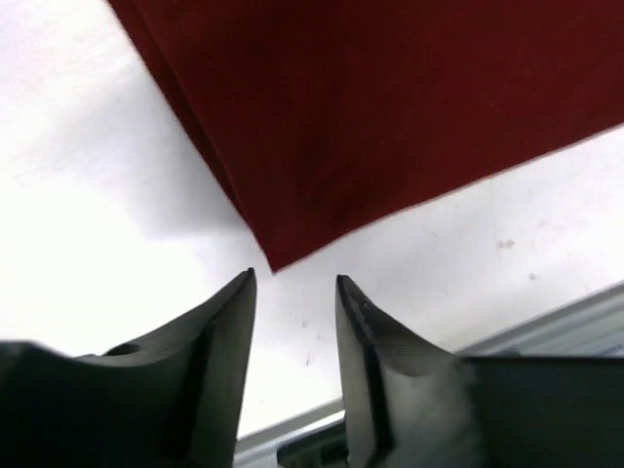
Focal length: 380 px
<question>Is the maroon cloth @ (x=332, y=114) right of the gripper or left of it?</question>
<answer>Right for the maroon cloth.</answer>
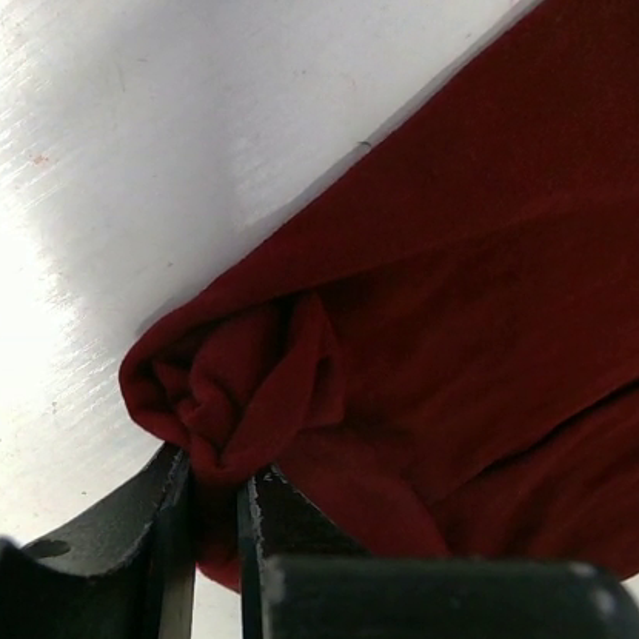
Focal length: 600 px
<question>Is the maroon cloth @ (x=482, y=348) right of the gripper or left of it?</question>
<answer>Right for the maroon cloth.</answer>
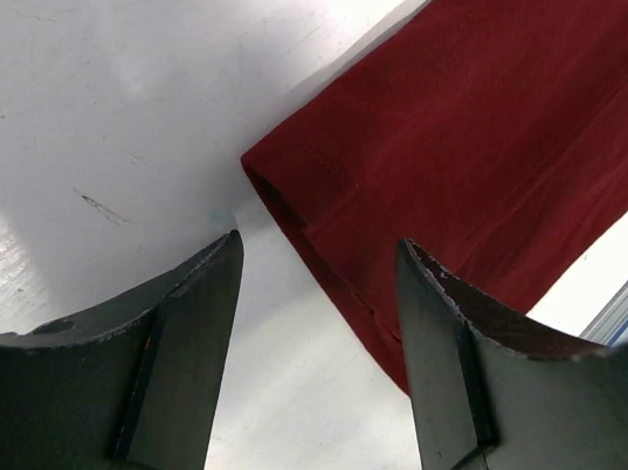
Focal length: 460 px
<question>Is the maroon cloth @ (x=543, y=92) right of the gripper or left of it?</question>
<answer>Right for the maroon cloth.</answer>
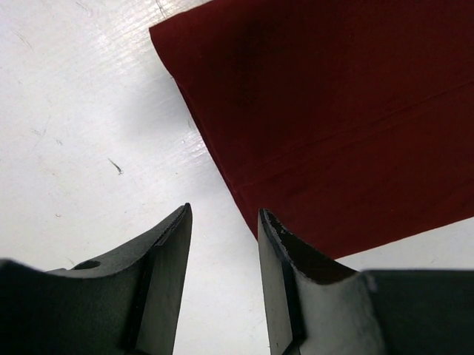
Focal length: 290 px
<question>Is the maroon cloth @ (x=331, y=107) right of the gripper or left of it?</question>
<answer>Right for the maroon cloth.</answer>
